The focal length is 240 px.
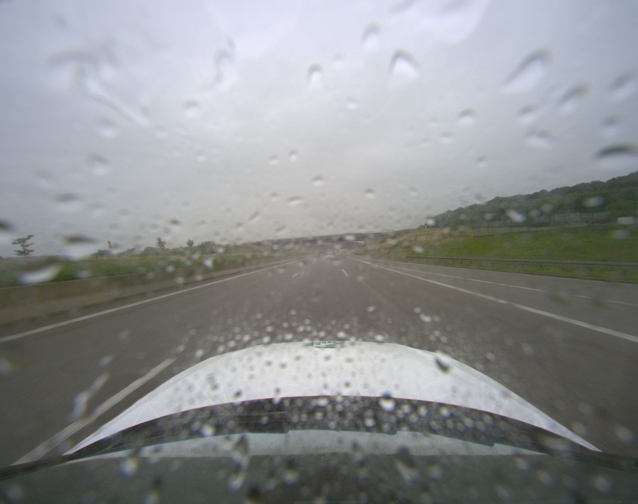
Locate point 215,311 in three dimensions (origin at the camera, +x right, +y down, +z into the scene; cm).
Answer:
(-286, 160, 633)

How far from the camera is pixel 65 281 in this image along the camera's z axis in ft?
22.5

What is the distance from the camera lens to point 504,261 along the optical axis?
18568mm

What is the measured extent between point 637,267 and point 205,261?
2248 centimetres

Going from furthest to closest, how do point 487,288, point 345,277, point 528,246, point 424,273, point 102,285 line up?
point 528,246
point 424,273
point 345,277
point 487,288
point 102,285

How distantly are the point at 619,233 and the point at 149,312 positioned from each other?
1037 inches

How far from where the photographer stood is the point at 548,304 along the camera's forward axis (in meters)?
6.42

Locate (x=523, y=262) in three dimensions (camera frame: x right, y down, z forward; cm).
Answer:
(1432, 85, 1706)

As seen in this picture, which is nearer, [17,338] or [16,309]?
[17,338]

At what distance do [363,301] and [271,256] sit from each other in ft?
83.4

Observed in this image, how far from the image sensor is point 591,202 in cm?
1804

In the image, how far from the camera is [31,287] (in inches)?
233

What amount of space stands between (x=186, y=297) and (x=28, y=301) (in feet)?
11.6

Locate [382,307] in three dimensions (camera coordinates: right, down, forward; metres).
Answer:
(1.57, 1.51, 6.34)

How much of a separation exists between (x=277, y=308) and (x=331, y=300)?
183 cm

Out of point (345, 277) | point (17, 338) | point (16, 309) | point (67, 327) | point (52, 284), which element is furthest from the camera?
point (345, 277)

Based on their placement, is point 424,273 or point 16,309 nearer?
point 16,309

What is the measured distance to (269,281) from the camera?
12749 millimetres

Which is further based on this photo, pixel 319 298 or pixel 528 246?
pixel 528 246

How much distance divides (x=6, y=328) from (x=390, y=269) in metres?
19.1

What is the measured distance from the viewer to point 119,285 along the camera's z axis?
834 cm

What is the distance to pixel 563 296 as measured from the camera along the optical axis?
24.4 ft

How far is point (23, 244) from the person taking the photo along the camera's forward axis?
24.6 meters
